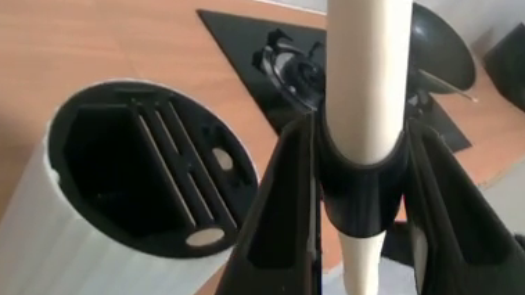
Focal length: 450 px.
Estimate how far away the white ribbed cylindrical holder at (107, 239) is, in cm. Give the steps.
Real size ≈ 11.7 cm
Endpoints: (15, 193), (199, 286)
Size in pixels = √((199 - 15)² + (286 - 193)²) = 206 px
Distance = focal length · real size / size in pixels = 450 · 11.7 / 206 = 25.6 cm
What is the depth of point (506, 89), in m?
1.53
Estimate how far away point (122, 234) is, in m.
0.23
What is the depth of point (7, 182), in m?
0.40
